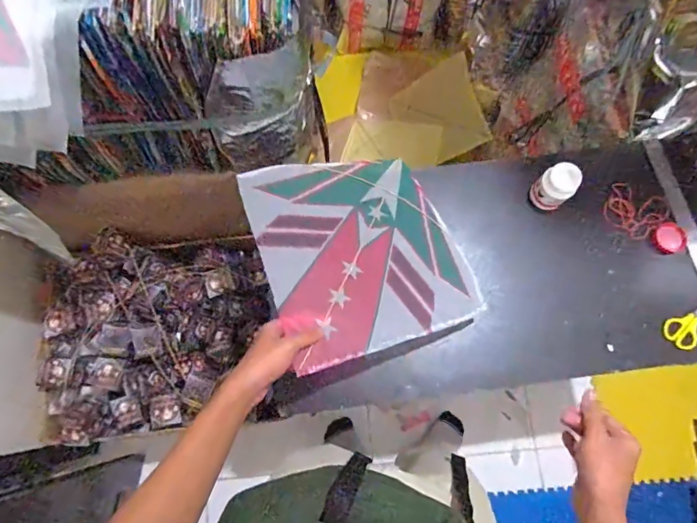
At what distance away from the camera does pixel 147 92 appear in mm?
624

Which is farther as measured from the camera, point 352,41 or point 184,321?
point 352,41

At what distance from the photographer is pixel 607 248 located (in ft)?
2.634

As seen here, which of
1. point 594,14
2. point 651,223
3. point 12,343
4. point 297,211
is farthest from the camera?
point 12,343

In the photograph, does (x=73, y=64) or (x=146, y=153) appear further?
(x=146, y=153)

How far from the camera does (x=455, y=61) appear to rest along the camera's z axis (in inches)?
58.29

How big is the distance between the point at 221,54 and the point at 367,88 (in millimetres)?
1322

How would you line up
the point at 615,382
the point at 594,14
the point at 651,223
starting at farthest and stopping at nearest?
the point at 615,382, the point at 594,14, the point at 651,223

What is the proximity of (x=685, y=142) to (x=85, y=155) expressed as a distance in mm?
1131

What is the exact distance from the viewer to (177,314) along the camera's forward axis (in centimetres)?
104.3

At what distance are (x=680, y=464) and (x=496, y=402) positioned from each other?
55.5 centimetres

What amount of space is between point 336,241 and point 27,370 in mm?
1012

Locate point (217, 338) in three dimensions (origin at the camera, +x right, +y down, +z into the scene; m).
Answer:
(-0.302, 0.177, 1.049)

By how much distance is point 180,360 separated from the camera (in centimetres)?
102.1

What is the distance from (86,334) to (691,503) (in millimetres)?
1695

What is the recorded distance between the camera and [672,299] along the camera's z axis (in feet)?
2.534

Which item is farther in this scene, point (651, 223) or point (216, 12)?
point (651, 223)

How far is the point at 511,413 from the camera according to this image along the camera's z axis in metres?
1.454

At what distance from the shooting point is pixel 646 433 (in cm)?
149.1

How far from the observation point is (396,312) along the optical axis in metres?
0.676

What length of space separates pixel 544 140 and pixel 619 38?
28.7 centimetres

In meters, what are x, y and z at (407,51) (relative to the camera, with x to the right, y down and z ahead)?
(0.218, -0.775, 1.681)

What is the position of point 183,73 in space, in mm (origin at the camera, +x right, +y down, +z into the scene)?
(-214, -244, 590)
